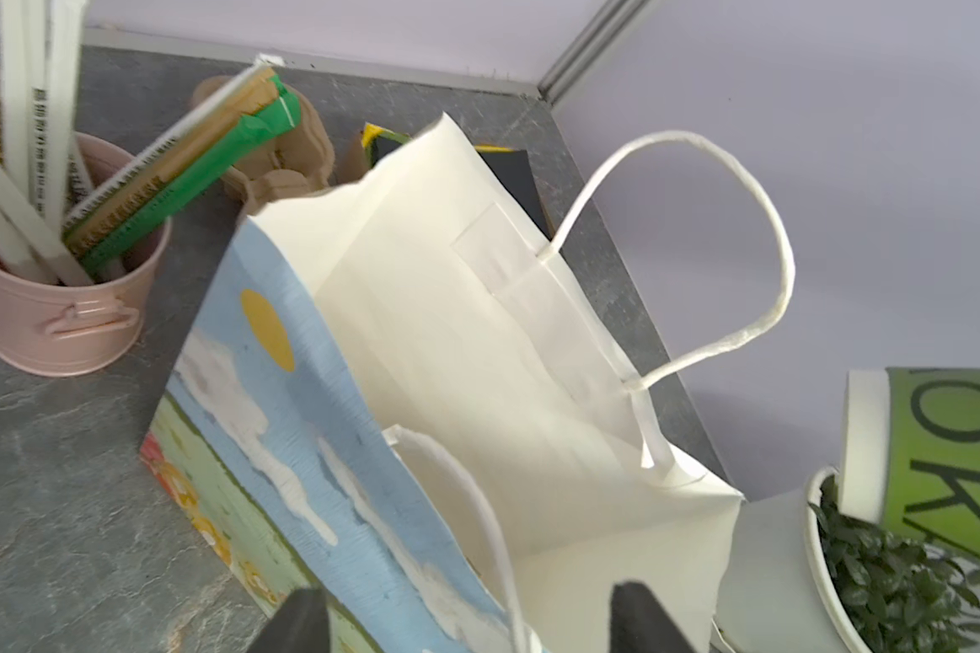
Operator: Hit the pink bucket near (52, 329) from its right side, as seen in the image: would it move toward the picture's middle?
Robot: no
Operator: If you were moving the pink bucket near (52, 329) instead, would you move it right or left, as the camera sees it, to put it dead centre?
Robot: right
